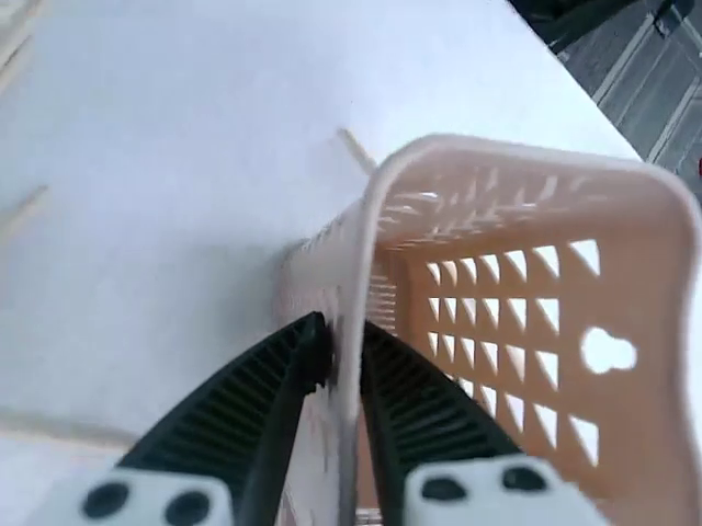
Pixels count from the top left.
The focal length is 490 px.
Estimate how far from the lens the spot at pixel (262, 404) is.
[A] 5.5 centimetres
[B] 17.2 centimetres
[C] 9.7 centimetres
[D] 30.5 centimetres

C

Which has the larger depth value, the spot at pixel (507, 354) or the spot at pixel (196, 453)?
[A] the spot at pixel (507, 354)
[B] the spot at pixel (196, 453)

A

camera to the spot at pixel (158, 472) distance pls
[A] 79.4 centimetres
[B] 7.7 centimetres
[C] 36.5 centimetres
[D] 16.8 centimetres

B

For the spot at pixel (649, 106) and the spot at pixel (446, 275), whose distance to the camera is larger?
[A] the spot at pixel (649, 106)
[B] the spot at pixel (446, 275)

A

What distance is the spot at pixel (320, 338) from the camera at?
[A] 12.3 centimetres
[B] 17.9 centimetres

A

